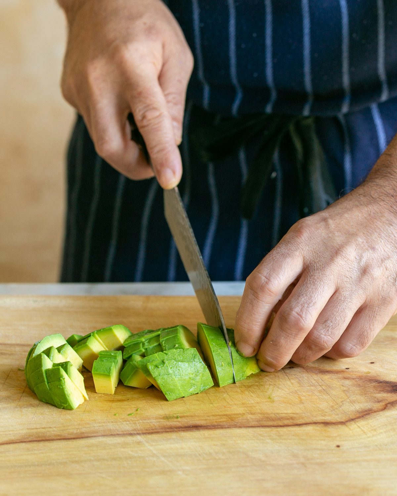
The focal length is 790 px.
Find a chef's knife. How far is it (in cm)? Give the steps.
Position in the image: (188, 249)
Edges: (130, 114), (234, 378)
Size in the image = √((234 - 130)² + (378 - 114)²) = 284 px
Physical size ≈ 18.0 cm
Distance from the camera = focal length · physical size / size in the image = 790 · 18.0 / 284 = 50.1 cm
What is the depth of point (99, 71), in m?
0.519
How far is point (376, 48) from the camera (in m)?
0.544
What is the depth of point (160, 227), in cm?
62.3
